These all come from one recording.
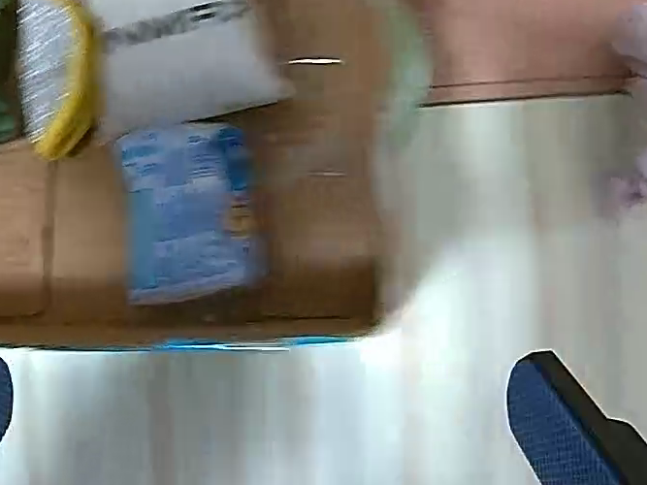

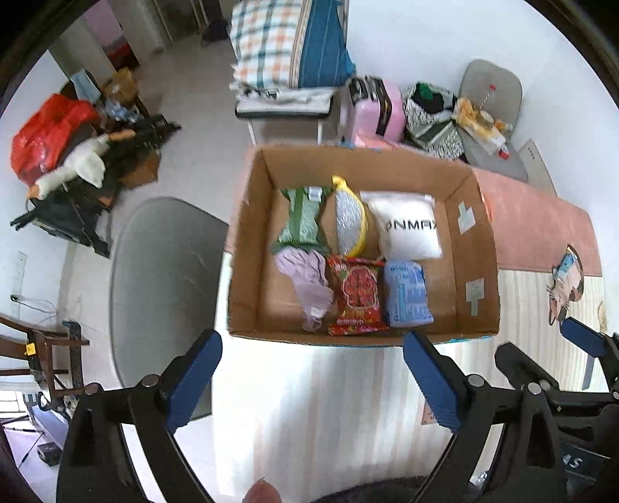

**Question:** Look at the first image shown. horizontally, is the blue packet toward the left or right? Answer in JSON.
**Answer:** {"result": "left"}

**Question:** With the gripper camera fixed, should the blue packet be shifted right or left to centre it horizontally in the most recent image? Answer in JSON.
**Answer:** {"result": "left"}

